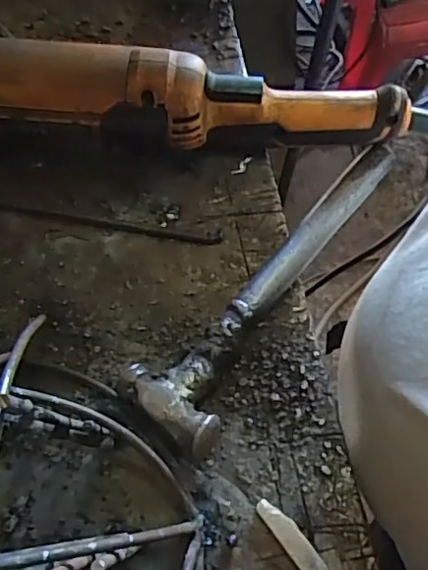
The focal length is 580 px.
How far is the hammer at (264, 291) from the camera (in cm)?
35.4
